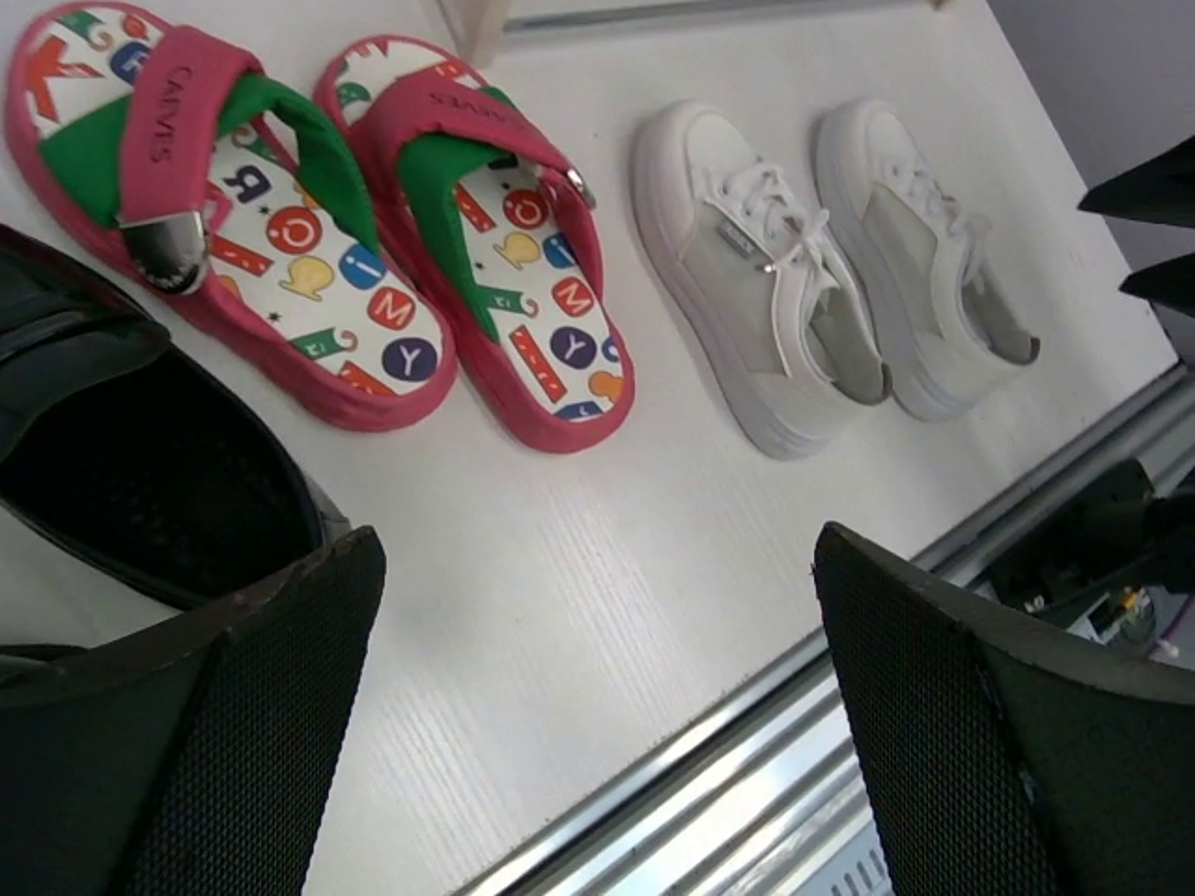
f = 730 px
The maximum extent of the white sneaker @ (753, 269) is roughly 23.1 cm.
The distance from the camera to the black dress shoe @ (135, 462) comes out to 31.6 cm.
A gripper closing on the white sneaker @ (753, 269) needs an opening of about 9.7 cm.
